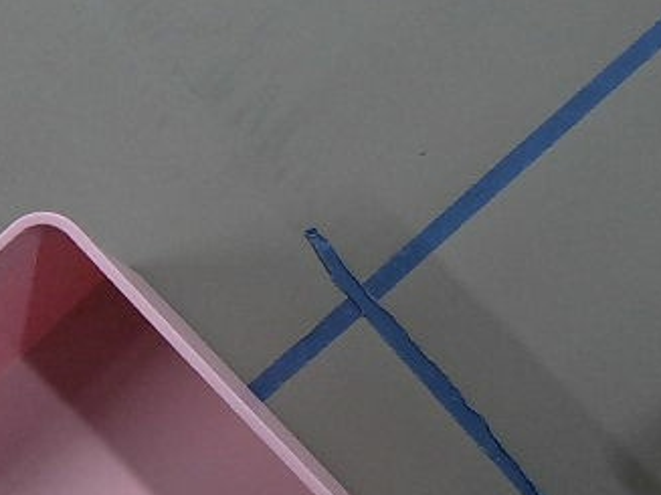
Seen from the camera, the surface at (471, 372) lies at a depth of 0.400 meters.
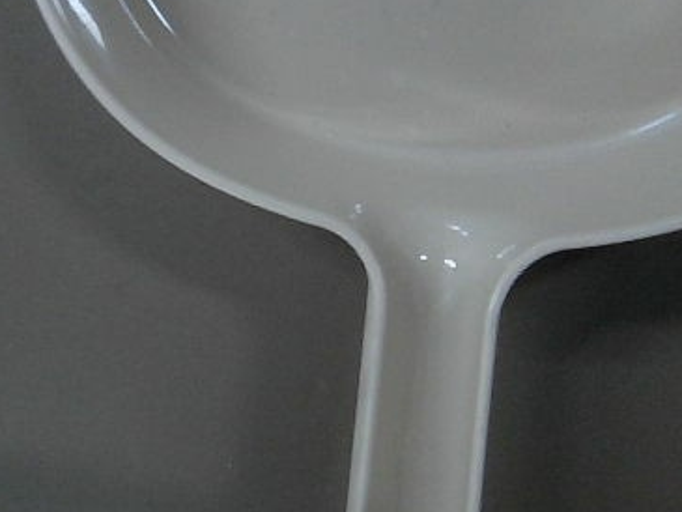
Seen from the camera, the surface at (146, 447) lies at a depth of 0.251 meters.
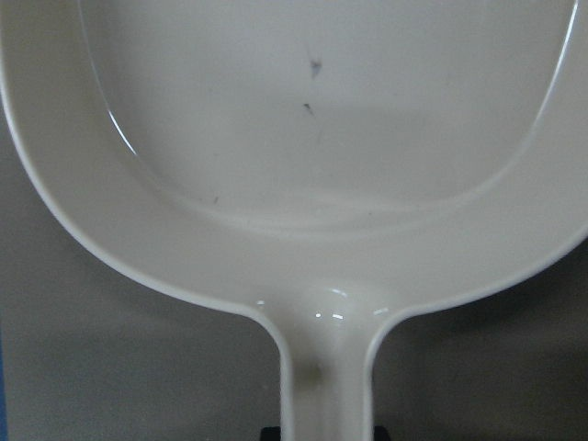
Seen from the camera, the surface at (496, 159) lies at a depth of 0.174 meters.
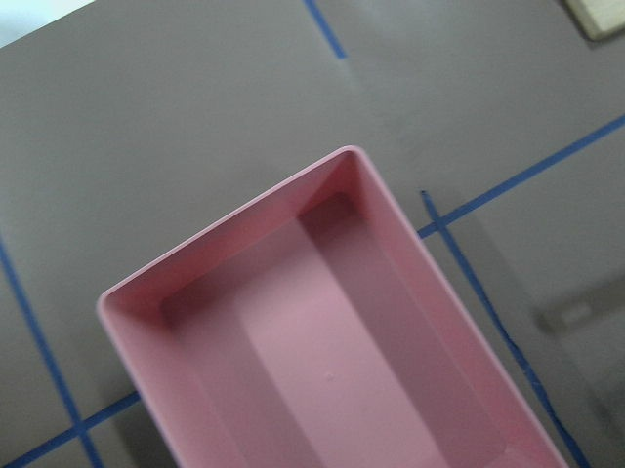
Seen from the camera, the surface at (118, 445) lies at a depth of 0.436 meters.
